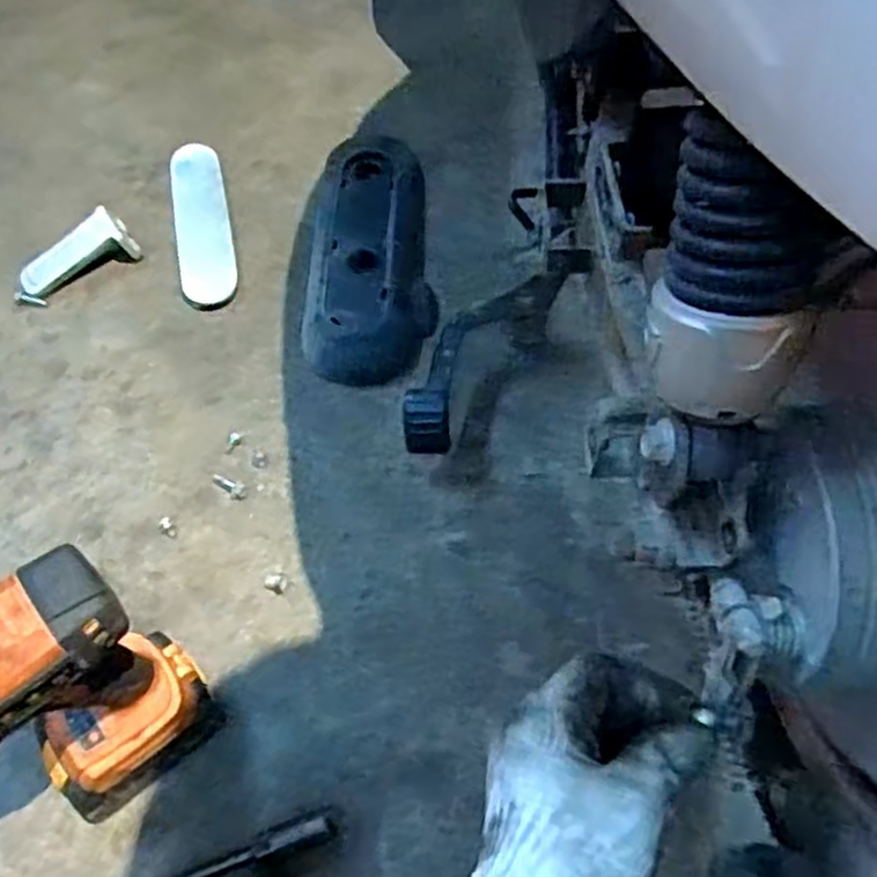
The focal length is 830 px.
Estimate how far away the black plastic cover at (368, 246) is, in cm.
79.4
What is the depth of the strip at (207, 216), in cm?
82.9
